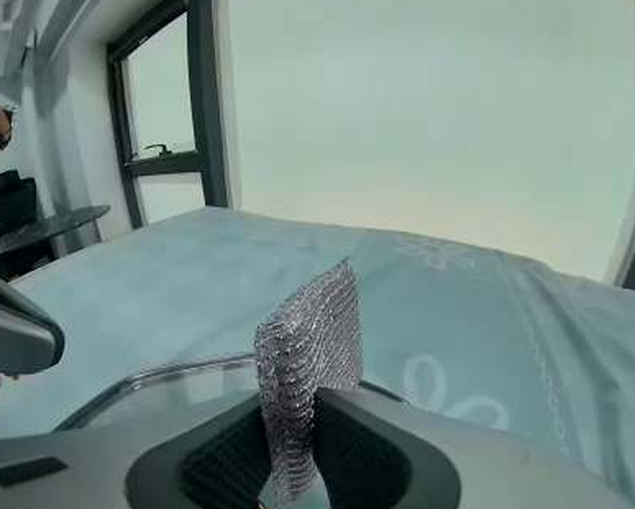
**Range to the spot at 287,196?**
101.2 centimeters

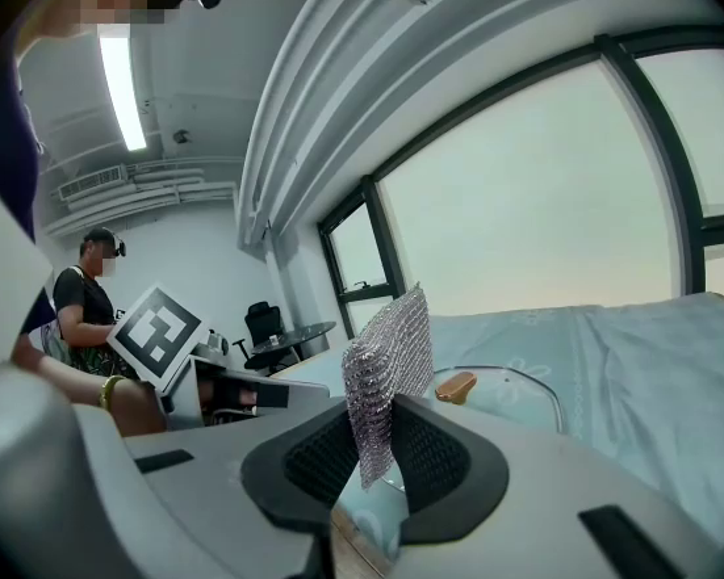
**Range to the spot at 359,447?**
8.7 centimeters

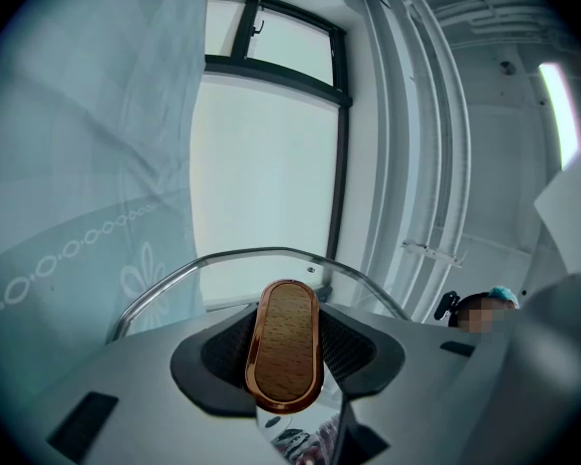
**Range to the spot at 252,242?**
100.5 centimeters

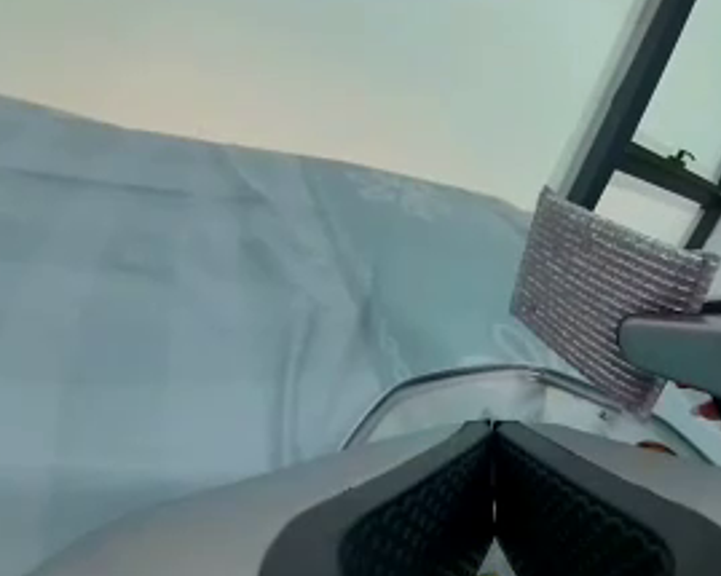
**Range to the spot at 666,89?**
90.7 centimeters

